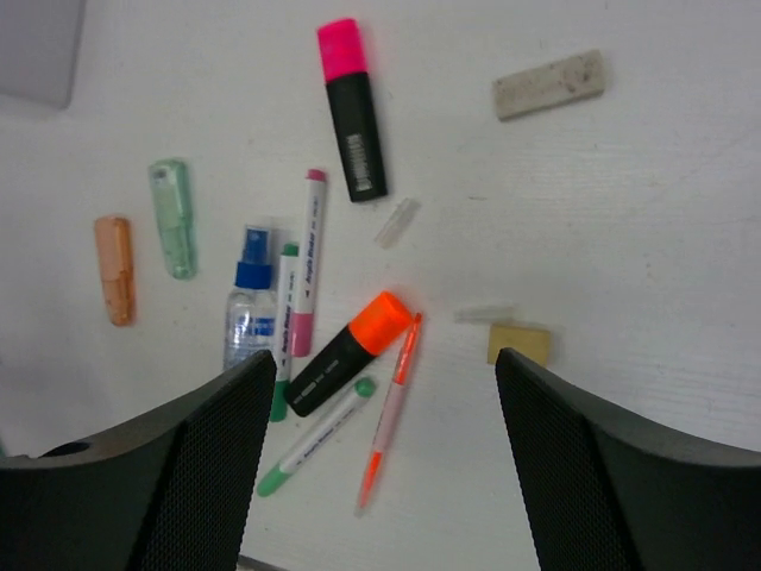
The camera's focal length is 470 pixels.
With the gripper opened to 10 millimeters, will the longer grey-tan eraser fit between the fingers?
no
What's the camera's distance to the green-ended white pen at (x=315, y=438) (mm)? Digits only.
309
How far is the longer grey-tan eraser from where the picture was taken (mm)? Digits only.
238
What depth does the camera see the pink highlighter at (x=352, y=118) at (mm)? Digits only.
272
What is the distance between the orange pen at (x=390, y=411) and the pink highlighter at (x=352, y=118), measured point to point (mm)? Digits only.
178
